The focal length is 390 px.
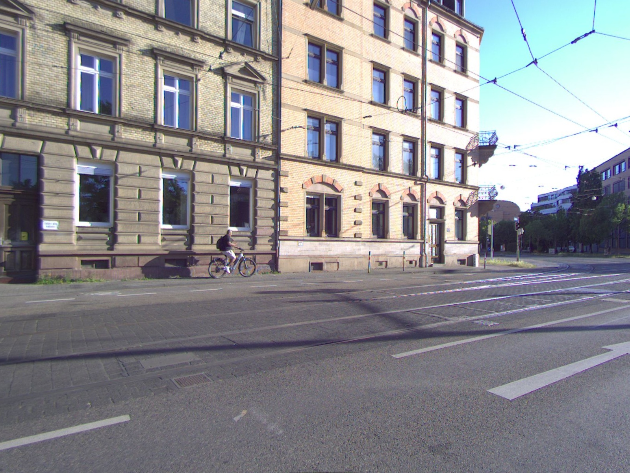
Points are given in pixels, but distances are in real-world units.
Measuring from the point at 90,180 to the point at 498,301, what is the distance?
17.3m

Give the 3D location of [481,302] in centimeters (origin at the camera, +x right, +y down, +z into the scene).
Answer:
(371, 140, 851)

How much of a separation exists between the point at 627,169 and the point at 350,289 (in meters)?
82.0

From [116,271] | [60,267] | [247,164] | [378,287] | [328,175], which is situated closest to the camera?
[378,287]

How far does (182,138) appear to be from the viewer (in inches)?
588

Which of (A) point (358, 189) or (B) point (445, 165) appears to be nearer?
(A) point (358, 189)

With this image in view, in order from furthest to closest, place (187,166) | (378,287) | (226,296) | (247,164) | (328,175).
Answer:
(328,175)
(247,164)
(187,166)
(378,287)
(226,296)

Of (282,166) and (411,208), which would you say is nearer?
(282,166)

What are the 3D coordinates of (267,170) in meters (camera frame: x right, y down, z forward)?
(-2.04, -2.76, 16.86)

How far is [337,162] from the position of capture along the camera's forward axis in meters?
18.9

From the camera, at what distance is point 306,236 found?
58.9ft

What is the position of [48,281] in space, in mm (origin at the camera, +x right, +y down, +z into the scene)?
(-7700, 1250, 11473)

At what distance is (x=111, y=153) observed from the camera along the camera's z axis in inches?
532

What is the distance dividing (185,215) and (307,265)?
5.76m

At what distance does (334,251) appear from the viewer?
18.8 metres

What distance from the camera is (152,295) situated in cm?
897

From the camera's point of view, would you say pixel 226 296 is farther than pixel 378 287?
No

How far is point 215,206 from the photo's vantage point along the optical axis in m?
15.6

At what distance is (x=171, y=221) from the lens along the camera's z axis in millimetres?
14685

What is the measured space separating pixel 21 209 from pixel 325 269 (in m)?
10.8

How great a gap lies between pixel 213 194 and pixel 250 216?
6.13 ft

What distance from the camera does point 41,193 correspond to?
12381 millimetres

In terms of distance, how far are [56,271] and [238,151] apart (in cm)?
756
